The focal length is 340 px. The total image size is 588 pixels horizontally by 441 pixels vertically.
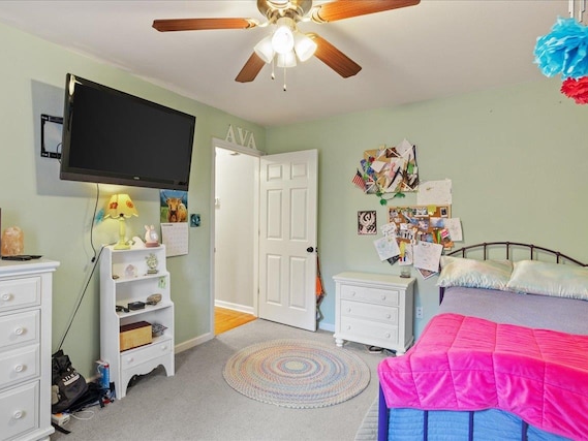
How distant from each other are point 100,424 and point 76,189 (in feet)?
5.10

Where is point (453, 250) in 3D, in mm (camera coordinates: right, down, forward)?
(1449, 274, 3170)

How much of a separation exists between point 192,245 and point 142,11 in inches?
78.5

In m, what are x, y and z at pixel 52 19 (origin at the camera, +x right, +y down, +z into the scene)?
(-1.42, -1.18, 1.93)

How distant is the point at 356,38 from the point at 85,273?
97.0 inches

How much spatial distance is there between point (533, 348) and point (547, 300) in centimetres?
109

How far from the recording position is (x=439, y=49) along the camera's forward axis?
230 cm

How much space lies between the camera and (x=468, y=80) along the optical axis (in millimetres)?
2824

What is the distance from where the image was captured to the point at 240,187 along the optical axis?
455 cm

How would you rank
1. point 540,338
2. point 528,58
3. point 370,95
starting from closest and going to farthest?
point 540,338 < point 528,58 < point 370,95

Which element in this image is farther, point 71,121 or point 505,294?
point 505,294

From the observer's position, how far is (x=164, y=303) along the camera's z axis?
2698 millimetres

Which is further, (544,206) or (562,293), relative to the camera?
(544,206)

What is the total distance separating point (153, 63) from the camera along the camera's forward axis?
2.48 metres

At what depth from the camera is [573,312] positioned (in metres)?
2.09

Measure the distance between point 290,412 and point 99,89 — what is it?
2424 millimetres

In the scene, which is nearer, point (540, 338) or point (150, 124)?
point (540, 338)

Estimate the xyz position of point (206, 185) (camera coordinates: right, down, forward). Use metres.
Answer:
(-0.89, -0.35, 3.38)

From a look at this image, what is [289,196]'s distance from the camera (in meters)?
3.91

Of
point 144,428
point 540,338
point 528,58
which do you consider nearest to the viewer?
point 540,338

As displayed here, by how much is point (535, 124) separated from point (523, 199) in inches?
24.3

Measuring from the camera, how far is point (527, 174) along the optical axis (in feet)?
9.48

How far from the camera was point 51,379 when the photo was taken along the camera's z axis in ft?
6.23
